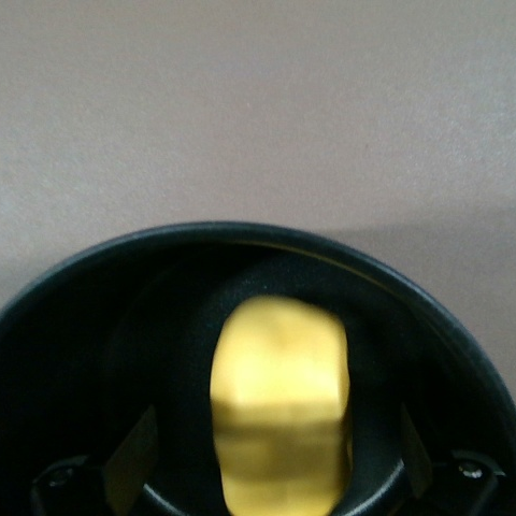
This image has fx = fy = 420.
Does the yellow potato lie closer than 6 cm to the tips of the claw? Yes.
